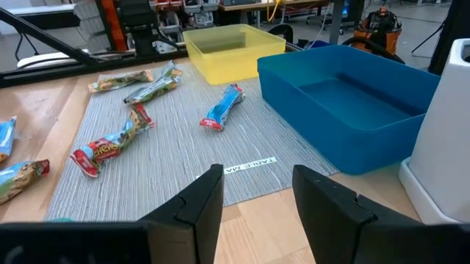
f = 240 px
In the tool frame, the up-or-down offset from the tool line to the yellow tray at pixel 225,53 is 3.9 cm up.
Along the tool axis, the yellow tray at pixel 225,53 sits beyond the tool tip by 39.7 cm.
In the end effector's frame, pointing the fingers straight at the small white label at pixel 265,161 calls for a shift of 2.6 cm right and 8.3 cm down.
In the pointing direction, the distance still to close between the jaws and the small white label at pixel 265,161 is 17.4 cm.
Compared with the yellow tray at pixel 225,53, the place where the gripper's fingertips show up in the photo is lower.
